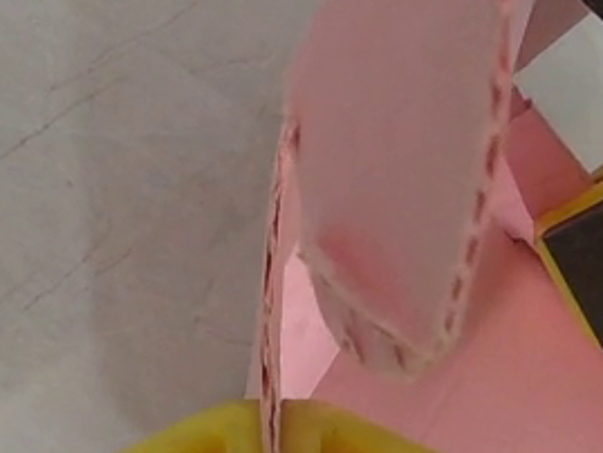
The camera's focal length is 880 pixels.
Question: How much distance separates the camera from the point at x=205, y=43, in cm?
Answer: About 24.3 cm.

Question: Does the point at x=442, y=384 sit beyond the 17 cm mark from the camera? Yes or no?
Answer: Yes.

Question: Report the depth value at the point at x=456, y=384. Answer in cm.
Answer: The point at x=456, y=384 sits about 24.4 cm away.

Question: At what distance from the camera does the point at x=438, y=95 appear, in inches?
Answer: The camera is 2.7 in from the point at x=438, y=95.

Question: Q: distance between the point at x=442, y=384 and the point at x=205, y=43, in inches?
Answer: Roughly 4.4 in.

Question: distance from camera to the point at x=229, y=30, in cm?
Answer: 24.9 cm, roughly.

